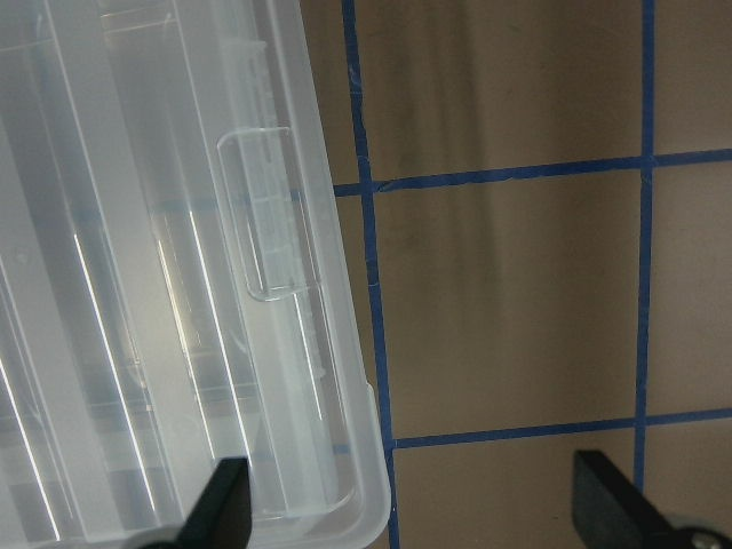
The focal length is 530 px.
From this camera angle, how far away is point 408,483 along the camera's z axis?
1.676 feet

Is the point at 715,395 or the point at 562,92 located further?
the point at 715,395

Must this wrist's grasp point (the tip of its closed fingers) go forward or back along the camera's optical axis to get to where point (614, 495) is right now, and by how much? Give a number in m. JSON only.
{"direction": "back", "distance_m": 0.040}

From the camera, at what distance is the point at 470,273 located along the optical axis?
1.525 ft

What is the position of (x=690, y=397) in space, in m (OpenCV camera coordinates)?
(0.300, 0.115, 0.494)

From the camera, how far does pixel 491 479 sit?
20.14 inches

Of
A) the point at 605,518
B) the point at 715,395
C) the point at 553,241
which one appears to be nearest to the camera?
the point at 605,518

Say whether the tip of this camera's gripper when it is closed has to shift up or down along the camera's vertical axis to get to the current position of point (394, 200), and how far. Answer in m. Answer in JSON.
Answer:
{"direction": "up", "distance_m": 0.120}

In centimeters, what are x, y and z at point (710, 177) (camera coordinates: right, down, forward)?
(29.0, -8.2, 44.9)

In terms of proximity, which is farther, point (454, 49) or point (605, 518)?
point (454, 49)

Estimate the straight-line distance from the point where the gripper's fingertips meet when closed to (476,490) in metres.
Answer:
0.396

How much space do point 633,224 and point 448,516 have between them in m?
0.323

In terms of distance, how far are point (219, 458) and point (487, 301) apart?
10.29 inches

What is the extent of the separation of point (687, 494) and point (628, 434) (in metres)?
0.094

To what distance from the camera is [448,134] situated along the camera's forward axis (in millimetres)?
438

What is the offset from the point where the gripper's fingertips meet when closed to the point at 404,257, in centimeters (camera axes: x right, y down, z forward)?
(1.9, -7.2, 30.0)

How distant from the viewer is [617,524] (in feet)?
0.391

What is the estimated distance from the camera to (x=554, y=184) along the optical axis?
448 millimetres

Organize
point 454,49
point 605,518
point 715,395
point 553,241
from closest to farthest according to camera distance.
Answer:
1. point 605,518
2. point 454,49
3. point 553,241
4. point 715,395

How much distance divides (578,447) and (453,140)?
31.1 cm

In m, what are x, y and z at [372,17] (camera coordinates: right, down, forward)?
(0.003, -0.202, 0.417)

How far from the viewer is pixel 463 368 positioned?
485 mm

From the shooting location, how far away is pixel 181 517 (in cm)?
43.4

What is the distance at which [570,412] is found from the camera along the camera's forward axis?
1.628 ft

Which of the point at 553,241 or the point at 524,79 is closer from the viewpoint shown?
the point at 524,79

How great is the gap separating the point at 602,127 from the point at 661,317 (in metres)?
0.178

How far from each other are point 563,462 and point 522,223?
0.775ft
